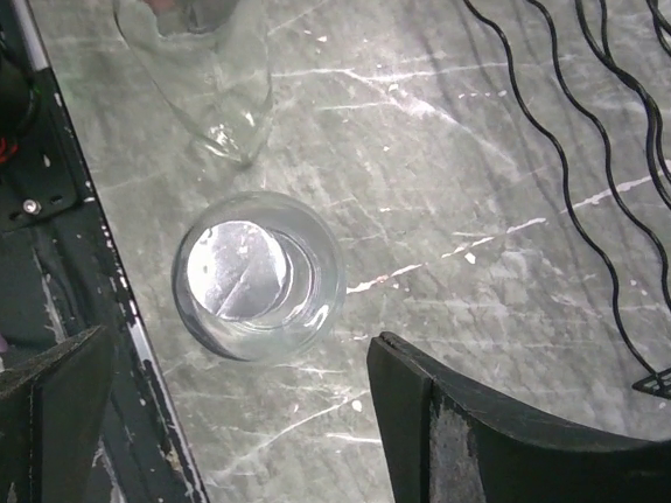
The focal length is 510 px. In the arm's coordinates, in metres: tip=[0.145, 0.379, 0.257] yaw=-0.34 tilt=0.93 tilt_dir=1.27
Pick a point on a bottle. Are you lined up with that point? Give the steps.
Bottle: at (195, 40)
Going straight down, the gripper lands at: (274, 319)
Offset right in the picture ≈ -0.060 m
Offset up in the picture ≈ 0.214 m
Picture right, in the arm's axes = (cos(yaw), sin(yaw)) = (cos(-0.34), sin(-0.34)) = (0.943, -0.333)
Picture up, in the arm's axes = (-sin(yaw), cos(yaw)) = (0.333, 0.943)
Move = offset right × picture right + offset up × picture up = -0.060 × (0.943, -0.333) + 0.214 × (0.333, 0.943) = (0.015, 0.222) m
Goal = tip + move = (0.145, 0.379) + (0.015, 0.222) = (0.160, 0.601) m
Distance to move = √(0.015² + 0.222²) = 0.223 m
Lined up (within 0.02 m)? 0.223 ≥ 0.02, so no
